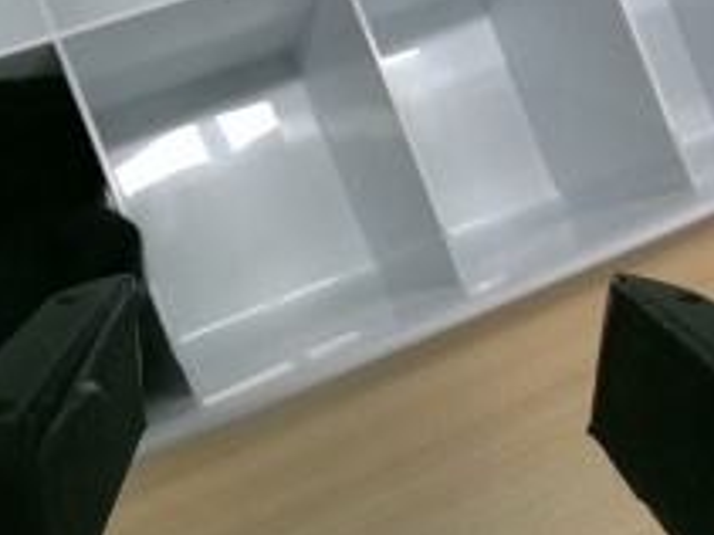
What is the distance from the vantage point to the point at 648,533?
0.23m

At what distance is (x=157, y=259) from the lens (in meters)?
0.19

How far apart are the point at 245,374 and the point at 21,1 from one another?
0.12m

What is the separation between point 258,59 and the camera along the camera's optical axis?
0.20 m

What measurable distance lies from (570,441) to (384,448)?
2.30 inches

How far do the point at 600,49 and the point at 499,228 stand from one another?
55mm

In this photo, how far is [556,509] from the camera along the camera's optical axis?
223 millimetres

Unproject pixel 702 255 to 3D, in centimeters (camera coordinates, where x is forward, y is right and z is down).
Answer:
(24.3, 10.9, -0.4)

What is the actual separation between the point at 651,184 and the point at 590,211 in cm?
1.9

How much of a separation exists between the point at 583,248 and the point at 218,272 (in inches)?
3.79

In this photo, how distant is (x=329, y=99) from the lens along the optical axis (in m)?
0.19

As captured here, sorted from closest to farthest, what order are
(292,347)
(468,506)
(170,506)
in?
1. (292,347)
2. (170,506)
3. (468,506)

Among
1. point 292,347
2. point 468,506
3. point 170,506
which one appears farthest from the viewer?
point 468,506

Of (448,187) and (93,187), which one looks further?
(448,187)

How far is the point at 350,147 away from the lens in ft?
0.63

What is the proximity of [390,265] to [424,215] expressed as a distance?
1.36 inches

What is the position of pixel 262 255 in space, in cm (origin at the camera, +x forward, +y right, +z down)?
(20.1, -2.6, -0.3)

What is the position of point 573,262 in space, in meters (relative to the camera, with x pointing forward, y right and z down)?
(0.141, 0.040, -0.001)

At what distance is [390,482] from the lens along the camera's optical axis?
210mm

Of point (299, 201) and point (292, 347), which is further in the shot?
point (299, 201)

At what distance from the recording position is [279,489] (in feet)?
0.66

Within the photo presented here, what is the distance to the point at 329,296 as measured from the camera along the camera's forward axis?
0.20 m

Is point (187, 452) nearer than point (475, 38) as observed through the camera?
Yes
